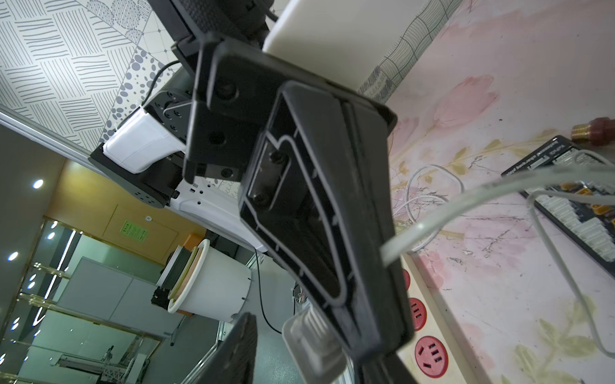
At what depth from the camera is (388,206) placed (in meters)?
0.078

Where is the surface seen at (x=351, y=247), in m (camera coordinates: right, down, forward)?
(0.012, 0.014, 0.065)

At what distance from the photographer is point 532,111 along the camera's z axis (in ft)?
1.079

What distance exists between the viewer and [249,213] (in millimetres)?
108

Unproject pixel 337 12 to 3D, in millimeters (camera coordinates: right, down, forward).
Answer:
(11, -63, 87)

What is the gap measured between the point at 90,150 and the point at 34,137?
0.120 meters

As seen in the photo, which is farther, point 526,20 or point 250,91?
point 526,20

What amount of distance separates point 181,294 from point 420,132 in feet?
2.492

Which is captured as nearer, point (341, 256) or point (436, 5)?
point (341, 256)

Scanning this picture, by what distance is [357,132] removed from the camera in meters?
0.087

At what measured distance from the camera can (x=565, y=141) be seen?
0.266 metres

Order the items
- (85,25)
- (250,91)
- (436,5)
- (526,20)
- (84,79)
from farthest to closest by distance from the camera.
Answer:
1. (436,5)
2. (84,79)
3. (85,25)
4. (526,20)
5. (250,91)

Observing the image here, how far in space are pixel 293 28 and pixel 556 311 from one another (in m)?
0.322

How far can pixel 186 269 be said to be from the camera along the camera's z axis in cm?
73.0

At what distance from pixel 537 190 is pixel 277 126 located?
1.040 ft

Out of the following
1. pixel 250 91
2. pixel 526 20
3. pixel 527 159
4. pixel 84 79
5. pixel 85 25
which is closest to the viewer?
pixel 250 91

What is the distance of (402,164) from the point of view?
1.609ft

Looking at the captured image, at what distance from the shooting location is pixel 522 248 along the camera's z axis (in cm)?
26.7

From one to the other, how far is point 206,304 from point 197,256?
0.478 feet

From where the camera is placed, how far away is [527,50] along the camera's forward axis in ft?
1.247

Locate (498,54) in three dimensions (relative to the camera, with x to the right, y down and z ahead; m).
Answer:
(0.342, -0.230, 0.423)

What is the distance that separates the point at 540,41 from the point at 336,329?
0.529m

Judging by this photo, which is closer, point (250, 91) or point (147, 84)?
point (250, 91)
